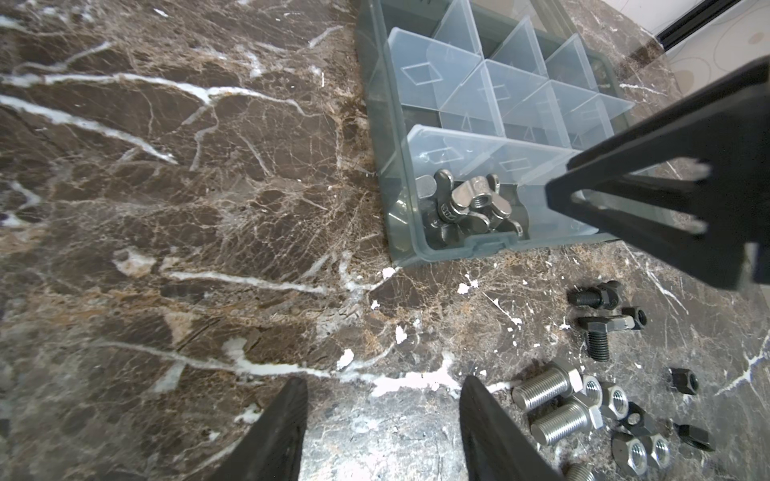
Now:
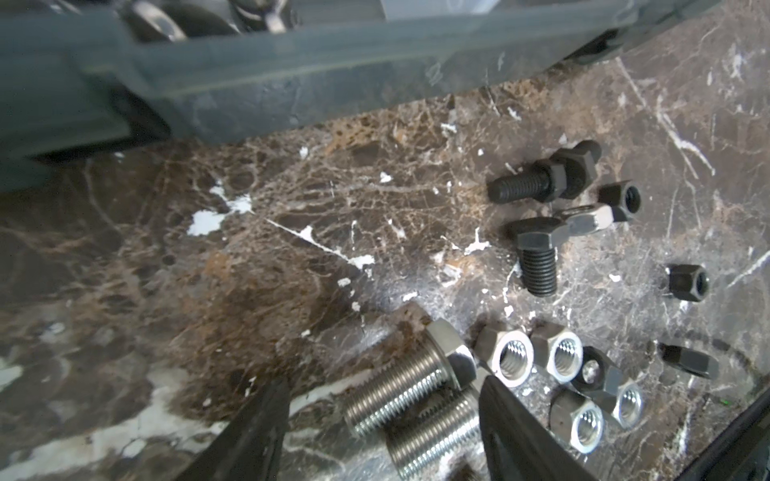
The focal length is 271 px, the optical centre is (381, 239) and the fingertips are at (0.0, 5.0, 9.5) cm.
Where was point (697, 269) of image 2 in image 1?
[688, 371]
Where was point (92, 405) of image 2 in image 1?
[424, 360]
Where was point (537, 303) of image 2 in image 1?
[596, 368]
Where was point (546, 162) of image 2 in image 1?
[596, 288]
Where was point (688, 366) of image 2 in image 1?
[695, 438]
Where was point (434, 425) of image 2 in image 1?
[557, 416]
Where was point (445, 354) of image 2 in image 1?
[567, 372]
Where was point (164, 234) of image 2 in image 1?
[450, 290]
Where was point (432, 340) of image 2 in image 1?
[556, 366]
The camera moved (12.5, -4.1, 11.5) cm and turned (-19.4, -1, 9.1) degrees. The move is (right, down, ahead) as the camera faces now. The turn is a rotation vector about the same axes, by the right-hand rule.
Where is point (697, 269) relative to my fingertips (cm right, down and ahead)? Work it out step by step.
Same point in image 1: (688, 371)
Lens distortion: small, but non-square pixels can throw off triangulation
Depth ≈ 17.7 cm
Right of the camera ≈ 20.8 cm
Down from the camera ≈ 1.9 cm
From the fingertips = (right, down, depth) - fingertips = (20.8, 1.9, 17.7) - (0.0, 5.0, 9.5) = (20.8, -3.1, 8.2) cm
Between the fingers? no
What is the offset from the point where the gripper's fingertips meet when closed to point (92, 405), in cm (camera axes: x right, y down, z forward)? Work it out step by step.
Same point in image 1: (424, 360)
Lens distortion: small
Without the rotation = (424, 360) rotated by (19.4, 1, -9.1) degrees = (435, 254)
Disparity in x = 435 - 92 = 343 px
Pixels from centre = 435 - 381 = 54 px
Depth = (focal length * move right - pixels from centre * move ahead) / disparity = (271 * 12.5 - 54 * 11.5) / 343 = (3387.5 - 621) / 343 = 2766.5 / 343 = 8.1 cm
Right of the camera ≈ -8.7 cm
Down from the camera ≈ 4.7 cm
From the fingertips = (right, down, depth) - fingertips = (-8.7, 4.7, 8.1) - (0.0, 5.0, 9.5) = (-8.7, -0.3, -1.4) cm
Between the fingers? no
